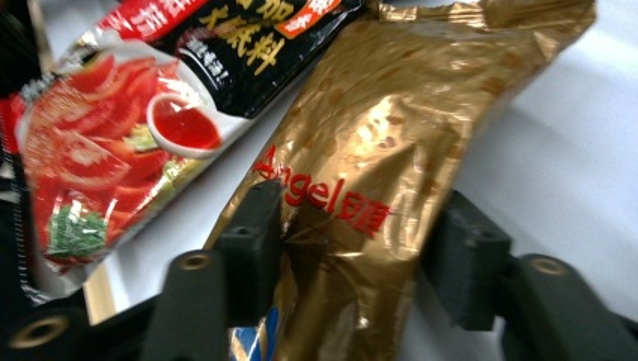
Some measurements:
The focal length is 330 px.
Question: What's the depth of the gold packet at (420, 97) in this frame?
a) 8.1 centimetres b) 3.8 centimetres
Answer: a

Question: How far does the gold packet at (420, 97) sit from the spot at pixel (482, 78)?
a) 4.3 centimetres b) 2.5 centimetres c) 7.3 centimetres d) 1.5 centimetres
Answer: d

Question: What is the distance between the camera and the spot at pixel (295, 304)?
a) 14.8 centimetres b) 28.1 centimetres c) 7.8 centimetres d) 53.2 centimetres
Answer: c

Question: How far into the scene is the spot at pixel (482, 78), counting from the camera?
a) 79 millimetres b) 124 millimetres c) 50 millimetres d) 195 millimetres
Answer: a

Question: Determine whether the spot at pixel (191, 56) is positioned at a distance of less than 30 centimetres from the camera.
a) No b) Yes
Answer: b

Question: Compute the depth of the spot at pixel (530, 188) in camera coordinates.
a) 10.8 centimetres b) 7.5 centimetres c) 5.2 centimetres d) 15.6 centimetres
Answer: a

